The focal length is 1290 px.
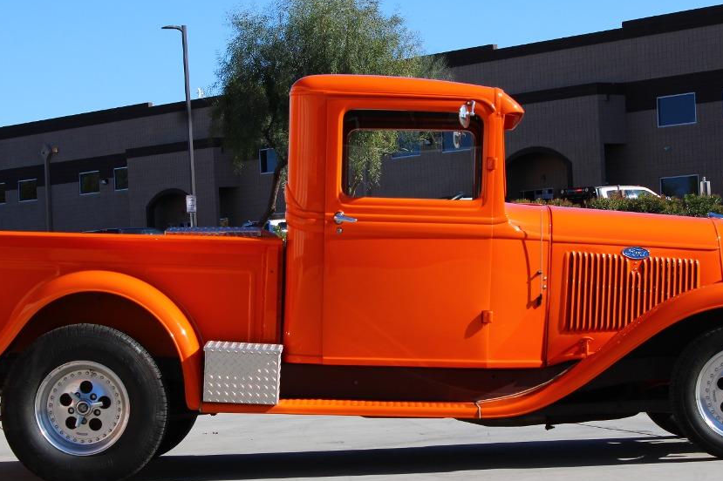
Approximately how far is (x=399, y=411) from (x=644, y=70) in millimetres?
38606

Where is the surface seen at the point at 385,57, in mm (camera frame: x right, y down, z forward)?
(818, -6375, 45004)

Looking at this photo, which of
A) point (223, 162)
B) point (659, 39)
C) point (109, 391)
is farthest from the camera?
point (223, 162)

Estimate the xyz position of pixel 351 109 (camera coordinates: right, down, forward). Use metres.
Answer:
(-0.06, -0.79, 7.83)

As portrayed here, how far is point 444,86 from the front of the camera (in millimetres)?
7868

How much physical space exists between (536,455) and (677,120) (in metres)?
37.1

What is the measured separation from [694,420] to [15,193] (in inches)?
2405

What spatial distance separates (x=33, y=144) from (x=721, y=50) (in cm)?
3557

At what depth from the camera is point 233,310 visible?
25.1 ft

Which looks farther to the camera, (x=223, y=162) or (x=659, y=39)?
(x=223, y=162)

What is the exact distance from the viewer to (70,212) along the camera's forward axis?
63.3 metres

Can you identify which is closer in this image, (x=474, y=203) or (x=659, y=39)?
(x=474, y=203)

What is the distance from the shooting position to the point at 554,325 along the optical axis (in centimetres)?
792

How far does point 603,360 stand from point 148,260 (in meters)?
2.77

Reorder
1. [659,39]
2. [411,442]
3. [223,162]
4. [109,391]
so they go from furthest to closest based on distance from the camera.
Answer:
[223,162] → [659,39] → [411,442] → [109,391]

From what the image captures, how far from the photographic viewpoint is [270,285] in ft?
25.1

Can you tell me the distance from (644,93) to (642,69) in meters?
0.83

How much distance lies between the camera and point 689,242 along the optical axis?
8.15m

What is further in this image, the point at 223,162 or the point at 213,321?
the point at 223,162

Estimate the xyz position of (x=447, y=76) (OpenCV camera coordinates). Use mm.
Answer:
(3209, -6104, 48095)

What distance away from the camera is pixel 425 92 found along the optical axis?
783 centimetres

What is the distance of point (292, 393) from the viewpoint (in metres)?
7.73

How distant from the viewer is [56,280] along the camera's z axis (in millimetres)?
7434
